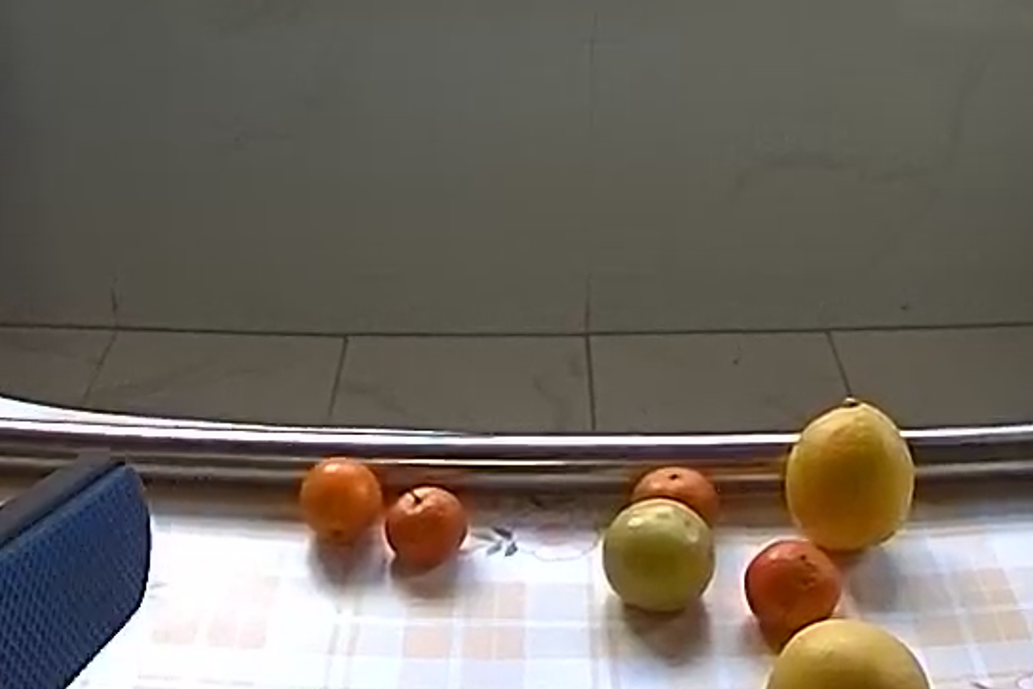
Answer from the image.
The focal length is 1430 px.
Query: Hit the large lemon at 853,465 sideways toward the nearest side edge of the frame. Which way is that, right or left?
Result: right
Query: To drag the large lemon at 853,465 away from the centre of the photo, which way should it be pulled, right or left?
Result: right
